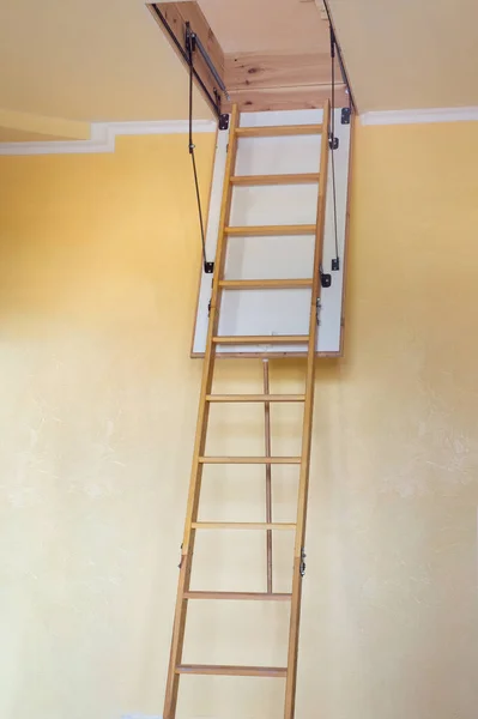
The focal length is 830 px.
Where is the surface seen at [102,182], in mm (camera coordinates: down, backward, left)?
(-857, -4023, 662)

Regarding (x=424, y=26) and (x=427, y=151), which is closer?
(x=424, y=26)

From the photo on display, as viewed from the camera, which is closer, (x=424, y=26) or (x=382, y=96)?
(x=424, y=26)

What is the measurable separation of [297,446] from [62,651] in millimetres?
1317

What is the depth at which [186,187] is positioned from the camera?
12.9 feet

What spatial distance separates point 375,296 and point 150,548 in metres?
1.45

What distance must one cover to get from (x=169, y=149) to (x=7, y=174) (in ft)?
2.72

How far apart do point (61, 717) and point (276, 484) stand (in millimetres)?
1314

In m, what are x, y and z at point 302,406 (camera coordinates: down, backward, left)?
(0.20, -3.56, -0.27)

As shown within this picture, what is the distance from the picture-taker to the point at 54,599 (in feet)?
11.7

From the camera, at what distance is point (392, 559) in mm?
3340

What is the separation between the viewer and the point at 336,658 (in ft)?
10.8

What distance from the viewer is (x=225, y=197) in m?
3.73

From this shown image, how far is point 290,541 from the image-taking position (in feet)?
11.3

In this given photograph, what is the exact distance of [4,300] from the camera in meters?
3.96

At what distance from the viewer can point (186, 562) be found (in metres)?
3.12

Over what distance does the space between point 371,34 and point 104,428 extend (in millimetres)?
1976

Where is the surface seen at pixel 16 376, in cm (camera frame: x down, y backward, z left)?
(8, -384, 103)

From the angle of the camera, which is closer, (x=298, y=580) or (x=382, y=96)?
(x=298, y=580)

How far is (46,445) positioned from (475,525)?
1.88m

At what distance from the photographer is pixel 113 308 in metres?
3.84
